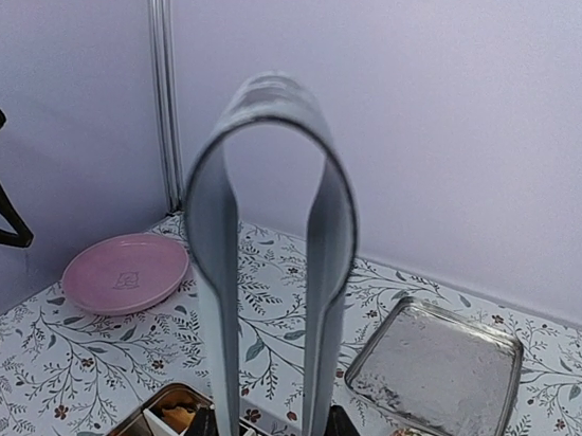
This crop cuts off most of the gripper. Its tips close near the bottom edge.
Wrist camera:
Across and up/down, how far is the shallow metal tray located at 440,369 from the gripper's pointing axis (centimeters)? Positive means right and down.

[19.8, 20.2]

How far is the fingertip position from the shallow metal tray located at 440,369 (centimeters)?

34.6

